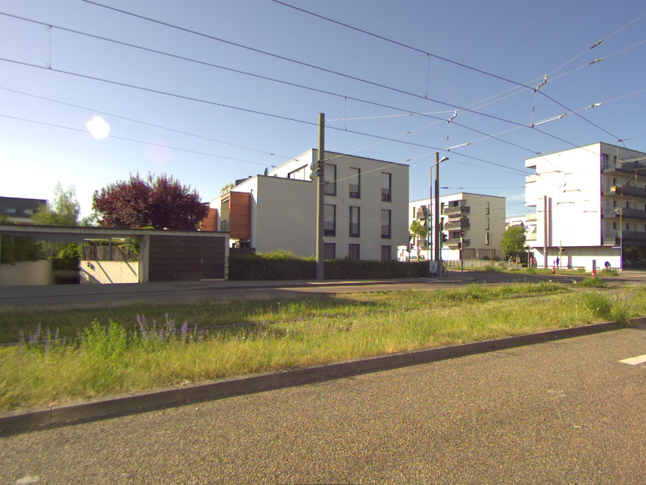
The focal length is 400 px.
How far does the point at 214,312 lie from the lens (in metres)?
9.75

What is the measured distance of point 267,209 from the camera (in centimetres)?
2729

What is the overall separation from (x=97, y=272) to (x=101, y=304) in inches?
784

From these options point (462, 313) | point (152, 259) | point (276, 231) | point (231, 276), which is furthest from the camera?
point (276, 231)

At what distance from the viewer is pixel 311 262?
2470 centimetres

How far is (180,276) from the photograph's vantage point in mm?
20967

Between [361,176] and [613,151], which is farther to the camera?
[613,151]

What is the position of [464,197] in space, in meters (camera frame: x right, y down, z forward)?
(27.03, -8.27, 75.46)

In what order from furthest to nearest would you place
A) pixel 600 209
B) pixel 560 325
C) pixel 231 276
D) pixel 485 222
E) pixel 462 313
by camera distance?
pixel 485 222
pixel 600 209
pixel 231 276
pixel 462 313
pixel 560 325

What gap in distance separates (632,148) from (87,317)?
232 ft

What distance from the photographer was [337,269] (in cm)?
2570

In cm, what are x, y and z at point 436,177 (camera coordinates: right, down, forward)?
(969, -531, 3385)

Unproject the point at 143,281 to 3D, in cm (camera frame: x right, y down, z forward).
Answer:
(-849, 176, 1889)

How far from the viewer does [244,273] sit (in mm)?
22453

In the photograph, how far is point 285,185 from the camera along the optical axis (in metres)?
28.1

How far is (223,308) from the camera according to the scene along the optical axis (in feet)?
32.3

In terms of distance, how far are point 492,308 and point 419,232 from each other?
61524mm

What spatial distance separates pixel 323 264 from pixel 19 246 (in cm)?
1852

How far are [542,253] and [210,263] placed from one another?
174 ft

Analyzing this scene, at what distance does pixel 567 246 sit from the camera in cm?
5750

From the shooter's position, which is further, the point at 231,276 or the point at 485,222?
the point at 485,222

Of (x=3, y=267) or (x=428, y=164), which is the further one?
(x=428, y=164)

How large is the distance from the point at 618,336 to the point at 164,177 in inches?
1109
